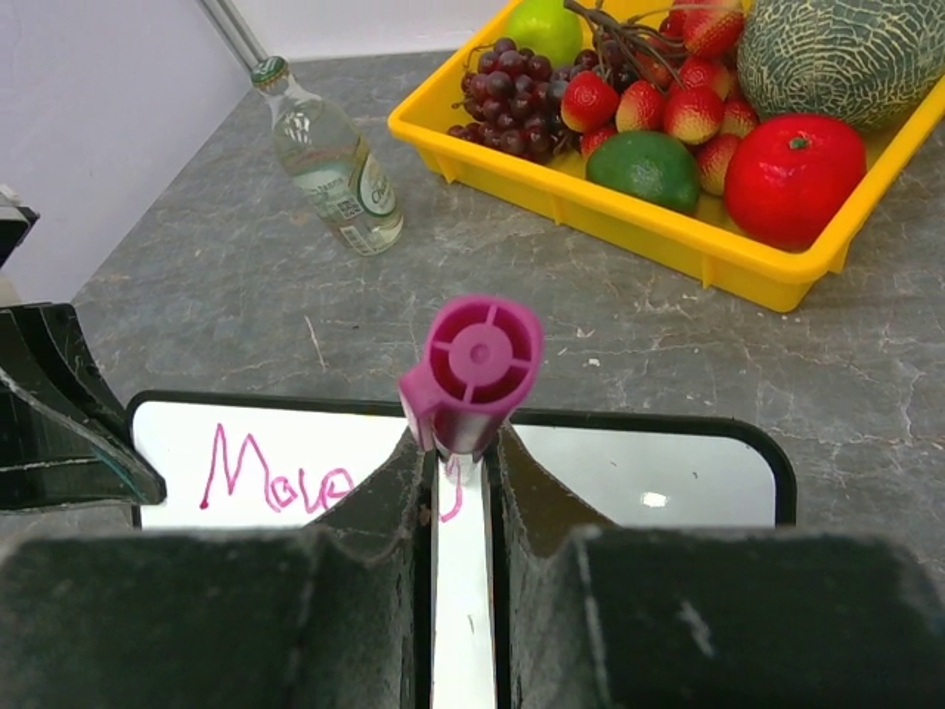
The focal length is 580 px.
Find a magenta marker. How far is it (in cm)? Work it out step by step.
Pixel: (474, 375)
Edge pixels: (424, 349), (520, 404)
Size in the image = √((520 − 424)² + (404 − 349)²) = 111 px
True size ≈ 1.3 cm
Distance = focal length × true size ÷ size in the image = 580 × 1.3 ÷ 111 = 6.8 cm
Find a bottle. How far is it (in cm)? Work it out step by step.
Pixel: (322, 151)
Edge pixels: (258, 64), (392, 244)
Size in the image = √((392 − 258)² + (244 − 64)²) = 224 px
True size ≈ 16.8 cm
Distance = focal length × true size ÷ size in the image = 580 × 16.8 ÷ 224 = 43.5 cm
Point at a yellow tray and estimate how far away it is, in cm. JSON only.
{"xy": [703, 244], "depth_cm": 32.7}
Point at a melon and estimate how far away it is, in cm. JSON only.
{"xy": [858, 62], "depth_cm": 32.1}
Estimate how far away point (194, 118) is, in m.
0.793
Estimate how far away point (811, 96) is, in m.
0.345
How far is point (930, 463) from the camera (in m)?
0.281
